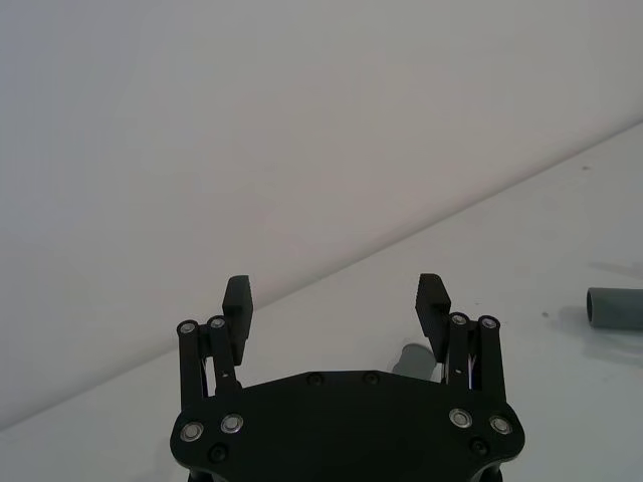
<question>Seen from the camera, which is farther off, the spot at 427,184 or the smooth grey cuff located at 615,308? Return JSON.</question>
<answer>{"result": "spot at 427,184"}</answer>
<question>Seen from the camera, which is farther off, the spot at 328,29 or the spot at 417,256? Return JSON.</question>
<answer>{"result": "spot at 417,256"}</answer>
<question>Seen from the camera, which is farther off, the spot at 473,214 or the spot at 76,229? Return JSON.</question>
<answer>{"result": "spot at 473,214"}</answer>
<question>how far is it the spot at 328,29 to the smooth grey cuff located at 615,308
Answer in centimeters. Return JSON.</question>
<answer>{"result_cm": 28.8}</answer>
